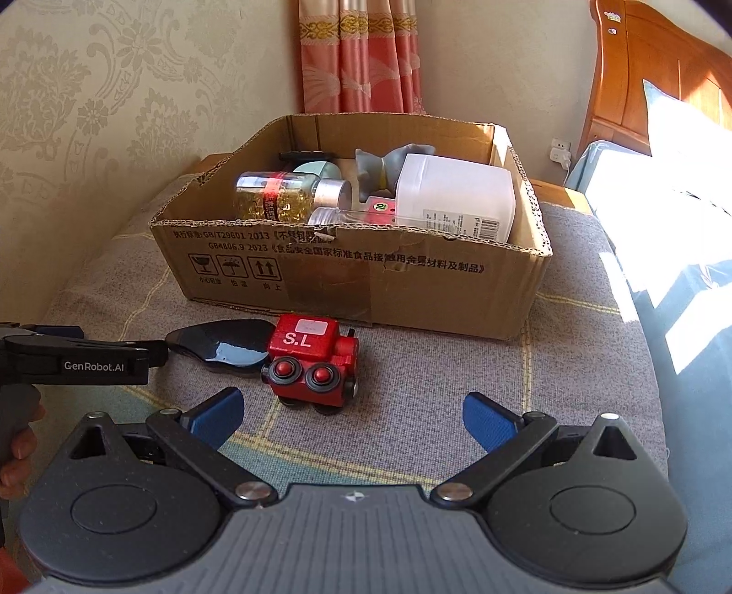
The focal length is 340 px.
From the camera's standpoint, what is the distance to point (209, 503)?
5.0cm

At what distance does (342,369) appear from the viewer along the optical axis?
17.9 cm

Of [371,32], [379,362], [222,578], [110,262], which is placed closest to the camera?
[222,578]

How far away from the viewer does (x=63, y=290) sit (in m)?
0.273

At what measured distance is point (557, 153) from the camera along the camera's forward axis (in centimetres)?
110.5

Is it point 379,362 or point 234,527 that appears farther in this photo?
point 379,362

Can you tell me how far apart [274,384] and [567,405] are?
0.591 feet

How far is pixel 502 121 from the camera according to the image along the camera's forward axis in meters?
1.109

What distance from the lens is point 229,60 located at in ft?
1.483

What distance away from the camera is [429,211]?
22.1cm

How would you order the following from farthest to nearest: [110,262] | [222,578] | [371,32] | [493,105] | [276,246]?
[493,105]
[371,32]
[110,262]
[276,246]
[222,578]

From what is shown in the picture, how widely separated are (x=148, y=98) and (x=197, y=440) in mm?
473

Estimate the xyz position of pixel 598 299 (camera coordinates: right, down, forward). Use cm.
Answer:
(21.0, -1.2, 23.8)

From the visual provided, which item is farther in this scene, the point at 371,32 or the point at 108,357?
the point at 371,32

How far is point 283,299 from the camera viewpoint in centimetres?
22.4

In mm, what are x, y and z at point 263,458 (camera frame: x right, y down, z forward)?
(-50, 81, 173)

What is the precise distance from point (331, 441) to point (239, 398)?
0.249ft

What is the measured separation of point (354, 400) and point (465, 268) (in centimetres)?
9.7

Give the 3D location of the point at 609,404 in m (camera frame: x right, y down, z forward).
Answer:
(0.171, 0.061, 0.175)

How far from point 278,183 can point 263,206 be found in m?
0.022

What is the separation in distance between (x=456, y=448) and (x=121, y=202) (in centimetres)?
45.1

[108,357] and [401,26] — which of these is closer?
[108,357]

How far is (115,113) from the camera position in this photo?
0.938ft
